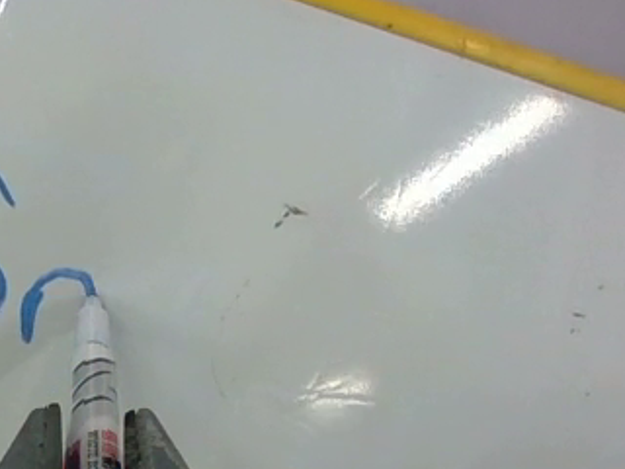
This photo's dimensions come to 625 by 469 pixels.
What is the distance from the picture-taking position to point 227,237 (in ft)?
0.67

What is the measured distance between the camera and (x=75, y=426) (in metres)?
0.14

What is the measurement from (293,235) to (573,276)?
6.6 centimetres

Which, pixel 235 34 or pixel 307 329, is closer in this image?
pixel 235 34

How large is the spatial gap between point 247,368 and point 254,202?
0.04m

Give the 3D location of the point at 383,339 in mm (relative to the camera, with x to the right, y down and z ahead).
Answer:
(17, 26, 217)

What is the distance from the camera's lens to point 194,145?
197 mm

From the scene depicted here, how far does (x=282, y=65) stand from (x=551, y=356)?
0.10 metres

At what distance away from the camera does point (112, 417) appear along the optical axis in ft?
0.45

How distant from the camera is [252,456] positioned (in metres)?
0.22

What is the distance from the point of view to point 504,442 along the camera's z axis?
230 mm

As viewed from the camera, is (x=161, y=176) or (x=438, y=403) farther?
(x=438, y=403)

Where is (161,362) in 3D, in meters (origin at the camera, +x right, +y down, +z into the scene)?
(-0.038, 0.032, 0.211)

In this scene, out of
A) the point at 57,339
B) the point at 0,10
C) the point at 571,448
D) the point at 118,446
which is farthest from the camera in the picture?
the point at 571,448

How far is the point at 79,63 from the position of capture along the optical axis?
0.620ft

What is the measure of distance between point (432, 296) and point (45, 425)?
114 mm

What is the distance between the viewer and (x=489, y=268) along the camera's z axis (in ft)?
0.71

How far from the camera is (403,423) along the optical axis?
0.738 feet

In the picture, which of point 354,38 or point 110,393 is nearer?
point 110,393

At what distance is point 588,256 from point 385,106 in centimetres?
6.1

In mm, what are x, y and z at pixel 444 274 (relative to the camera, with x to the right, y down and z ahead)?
(30, 10, 214)

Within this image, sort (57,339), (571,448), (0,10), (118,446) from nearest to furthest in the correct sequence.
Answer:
(118,446) → (0,10) → (57,339) → (571,448)

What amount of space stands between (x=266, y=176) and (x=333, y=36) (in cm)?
3.3
